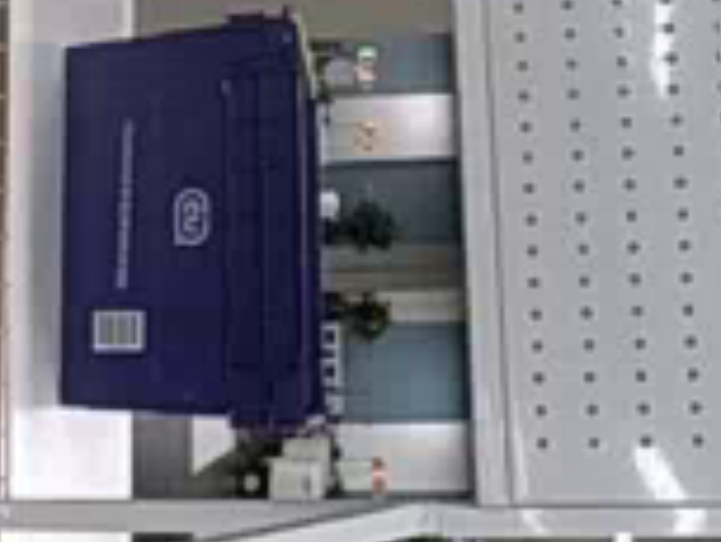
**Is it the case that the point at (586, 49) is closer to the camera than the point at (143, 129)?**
Yep.

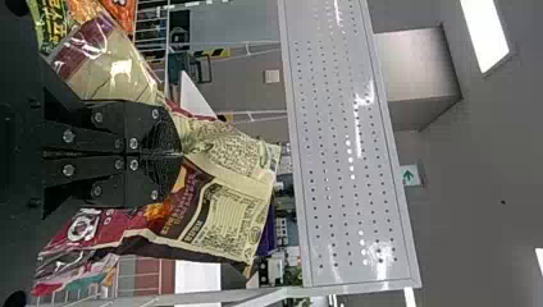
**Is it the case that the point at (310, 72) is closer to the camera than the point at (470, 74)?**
Yep.

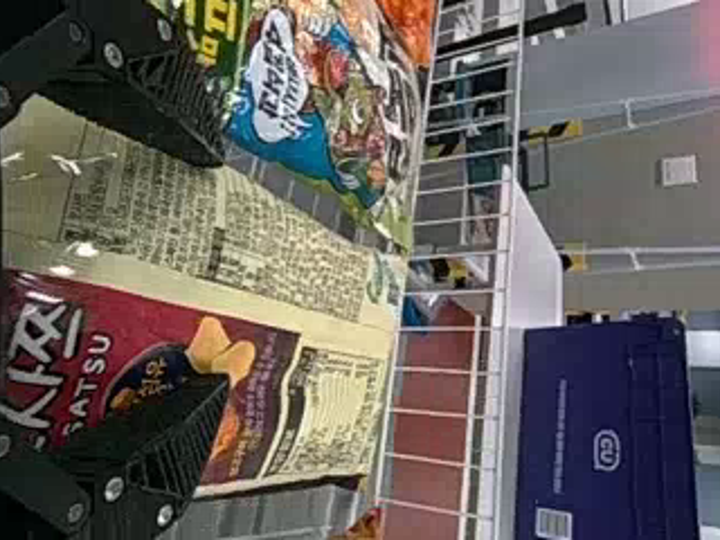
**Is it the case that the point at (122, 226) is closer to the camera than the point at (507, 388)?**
Yep.

